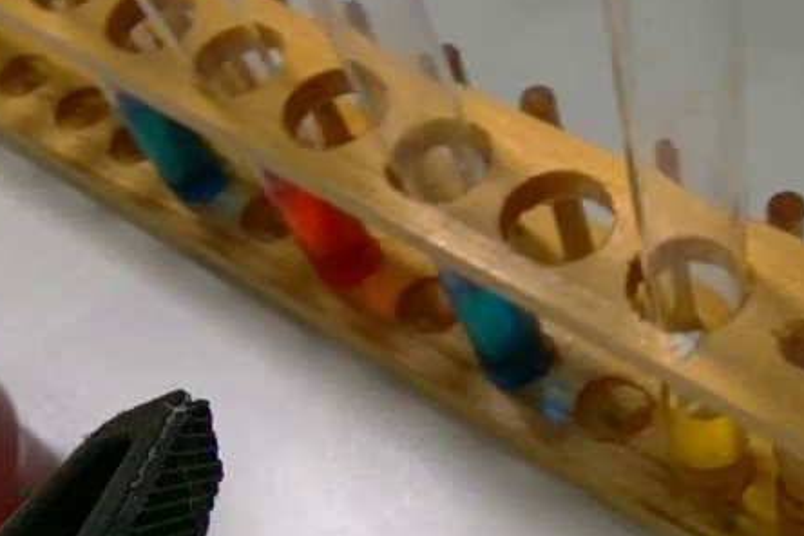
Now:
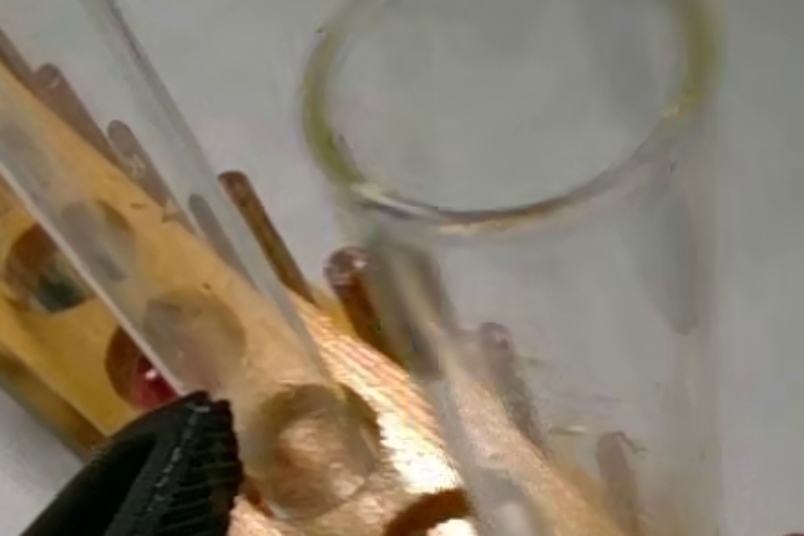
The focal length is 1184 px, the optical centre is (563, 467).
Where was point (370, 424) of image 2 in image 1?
[481, 140]
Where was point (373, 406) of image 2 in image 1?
[482, 128]
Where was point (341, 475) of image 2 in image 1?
[465, 173]
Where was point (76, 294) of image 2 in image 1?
[250, 81]
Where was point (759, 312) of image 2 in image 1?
[744, 113]
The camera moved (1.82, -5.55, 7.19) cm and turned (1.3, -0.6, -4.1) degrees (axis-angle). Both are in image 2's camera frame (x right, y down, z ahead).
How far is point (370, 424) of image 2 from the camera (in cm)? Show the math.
Match in image 1: (481, 140)
Lens distortion: small
Without the rotation = (481, 140) rotated by (-1.3, 0.6, 4.1) degrees = (516, 164)
Parallax in y = 164 - 424 = -260 px
Pixels from centre = 164 - 467 = -303 px
Depth = (focal length * move down - pixels from centre * move ahead) / parallax = (1184 * (-5.55) - (-303) * 7.19) / (-260) = (-6571.2 - (-2178.57)) / (-260) = -4392.63 / (-260) = 16.9 cm
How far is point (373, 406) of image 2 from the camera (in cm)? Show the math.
Match in image 1: (482, 128)
Lens distortion: small
Without the rotation = (482, 128) rotated by (-1.3, 0.6, 4.1) degrees = (518, 153)
Parallax in y = 153 - 406 = -253 px
Pixels from centre = 153 - 467 = -314 px
Depth = (focal length * move down - pixels from centre * move ahead) / parallax = (1184 * (-5.55) - (-314) * 7.19) / (-253) = (-6571.2 - (-2257.66)) / (-253) = -4313.54 / (-253) = 17.0 cm
